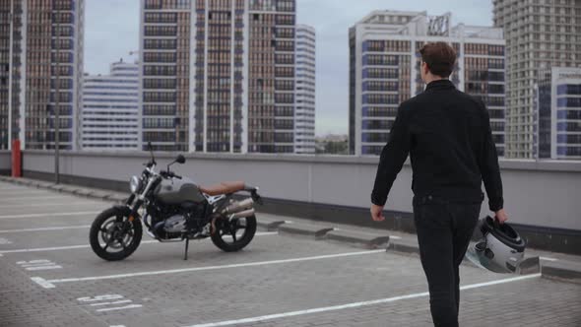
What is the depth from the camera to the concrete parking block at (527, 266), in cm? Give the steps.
Opposite edges: (517, 269), (541, 269)
Real span across the view ≈ 25.7 cm
Apparent span = 541 − 517 = 24 px
Focal length ≈ 720 px
Distance from the camera = focal length × real span ÷ apparent span = 720 × 25.7 ÷ 24 = 771.0 cm
